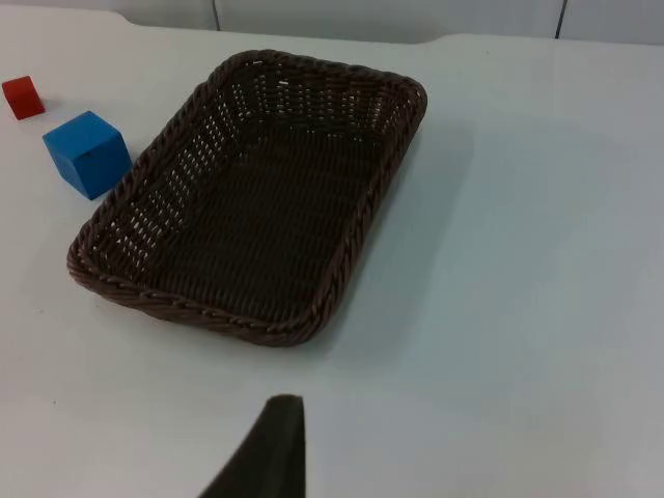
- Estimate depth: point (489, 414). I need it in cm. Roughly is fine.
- 41 centimetres
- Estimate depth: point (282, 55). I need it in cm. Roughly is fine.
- 57 centimetres
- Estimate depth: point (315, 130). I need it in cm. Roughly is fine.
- 60 centimetres
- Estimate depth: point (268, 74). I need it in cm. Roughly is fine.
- 58 centimetres
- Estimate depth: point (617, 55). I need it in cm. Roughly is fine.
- 68 centimetres
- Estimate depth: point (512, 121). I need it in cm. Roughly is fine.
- 61 centimetres
